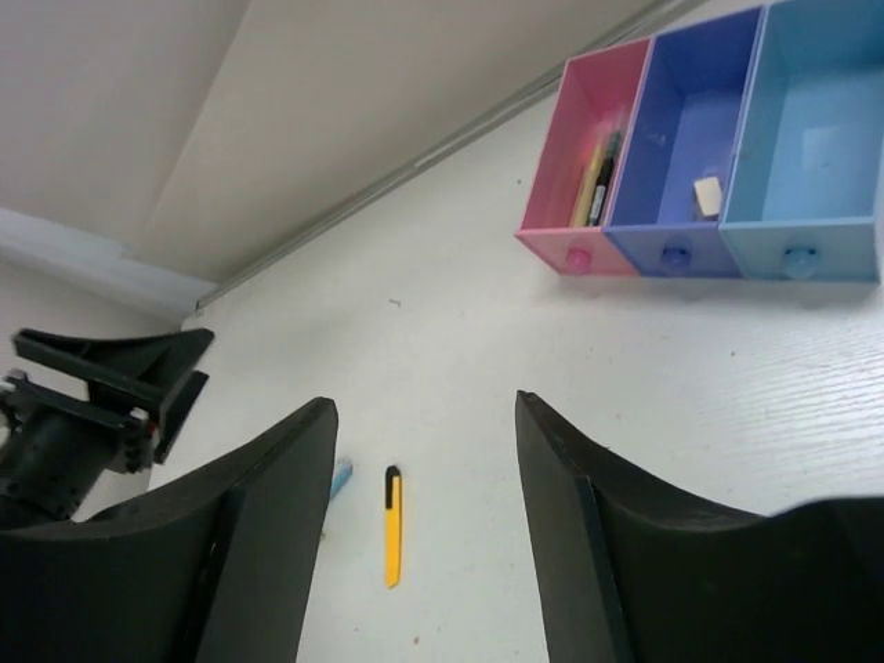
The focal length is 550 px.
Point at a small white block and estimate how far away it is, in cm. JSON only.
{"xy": [707, 189], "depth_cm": 34.9}
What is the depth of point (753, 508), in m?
0.32
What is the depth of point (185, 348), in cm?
39.6
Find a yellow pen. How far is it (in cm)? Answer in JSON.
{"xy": [394, 477], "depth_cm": 49.9}
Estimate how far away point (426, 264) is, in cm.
58.6
